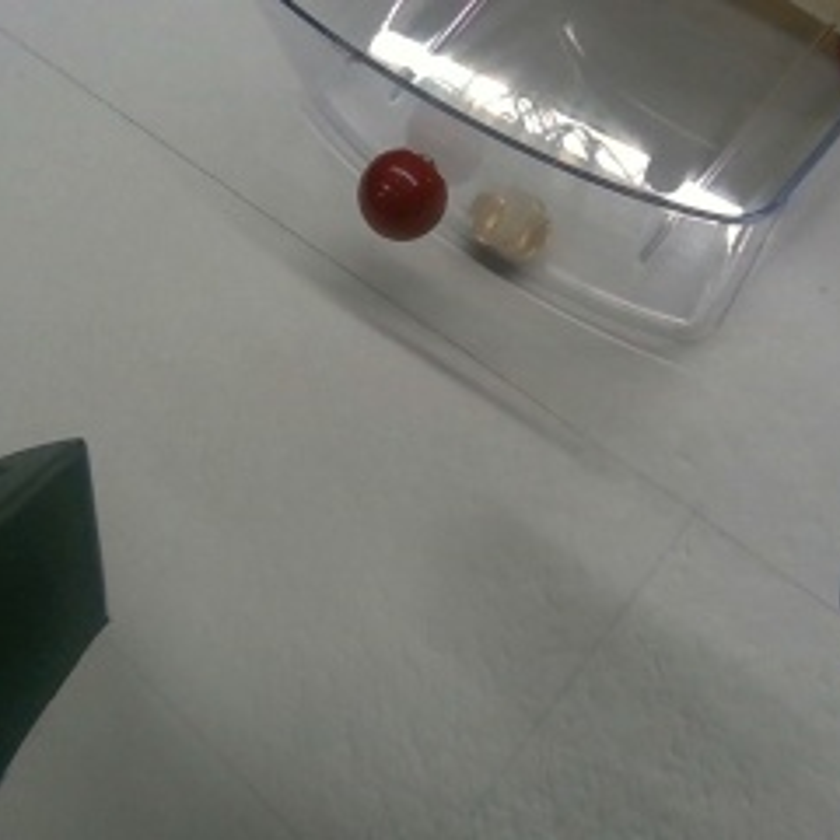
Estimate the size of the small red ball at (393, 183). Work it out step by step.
True size ≈ 1.7 cm
Endpoints: (376, 157), (426, 233)
Size in the image = √((426 − 376)² + (233 − 157)²) = 91 px
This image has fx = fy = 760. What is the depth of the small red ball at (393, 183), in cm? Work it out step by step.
Depth = focal length × true size ÷ size in the image = 760 × 1.7 ÷ 91 = 14.2 cm
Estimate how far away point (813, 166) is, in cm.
17.4
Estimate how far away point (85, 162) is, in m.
0.195
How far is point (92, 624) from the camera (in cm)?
8.7
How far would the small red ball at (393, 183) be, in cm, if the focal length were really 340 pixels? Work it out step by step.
Depth = focal length × true size ÷ size in the image = 340 × 1.7 ÷ 91 = 6.4 cm
